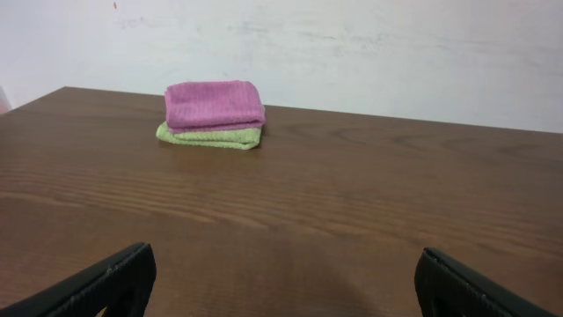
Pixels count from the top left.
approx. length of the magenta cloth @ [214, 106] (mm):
153
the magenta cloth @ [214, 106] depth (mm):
467
